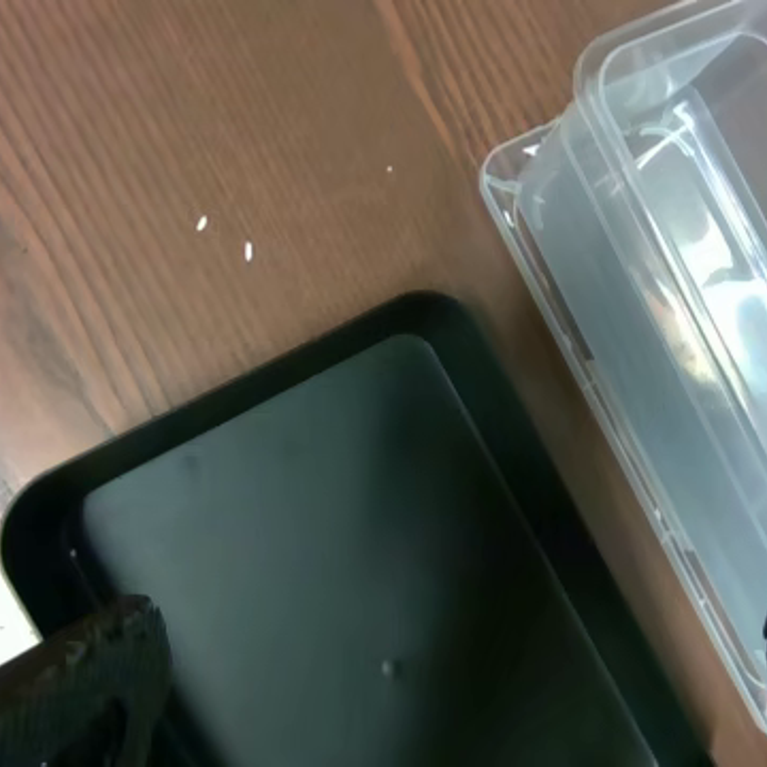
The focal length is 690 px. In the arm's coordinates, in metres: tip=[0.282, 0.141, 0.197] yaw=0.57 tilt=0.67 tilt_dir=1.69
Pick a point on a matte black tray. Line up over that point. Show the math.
Matte black tray: at (329, 531)
Where the gripper would land: (297, 527)
Gap right in the image ≈ 0.013 m
Gap up in the image ≈ -0.002 m
Image right, in the arm's axes = (cos(yaw), sin(yaw)) = (cos(0.57), sin(0.57)) = (0.842, 0.540)
Image up, in the arm's axes = (-sin(yaw), cos(yaw)) = (-0.540, 0.842)
Move = gap right * image right + gap up * image up = 0.013 * (0.842, 0.540) + (-0.002) * (-0.540, 0.842) = (0.012, 0.005) m
Target = tip + move = (0.282, 0.141) + (0.012, 0.005) = (0.294, 0.146) m
Distance to move = sqrt(0.012^2 + 0.005^2) = 0.013 m
Lined up before moving (within 0.02 m)? 0.013 < 0.02, so yes
